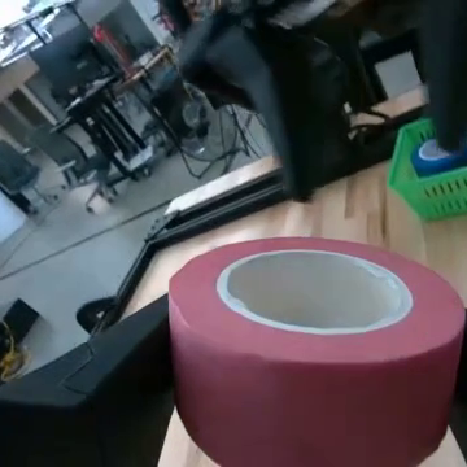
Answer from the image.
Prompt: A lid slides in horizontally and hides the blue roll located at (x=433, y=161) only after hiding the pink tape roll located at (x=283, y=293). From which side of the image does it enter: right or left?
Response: Left

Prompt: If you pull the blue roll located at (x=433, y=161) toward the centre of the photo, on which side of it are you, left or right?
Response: Left

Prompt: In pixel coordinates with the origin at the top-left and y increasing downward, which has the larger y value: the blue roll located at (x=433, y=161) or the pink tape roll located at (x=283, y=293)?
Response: The pink tape roll

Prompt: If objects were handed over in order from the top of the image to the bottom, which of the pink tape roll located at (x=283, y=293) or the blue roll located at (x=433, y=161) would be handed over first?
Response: The blue roll

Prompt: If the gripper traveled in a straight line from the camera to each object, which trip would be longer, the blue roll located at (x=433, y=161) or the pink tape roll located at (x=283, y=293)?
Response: The blue roll

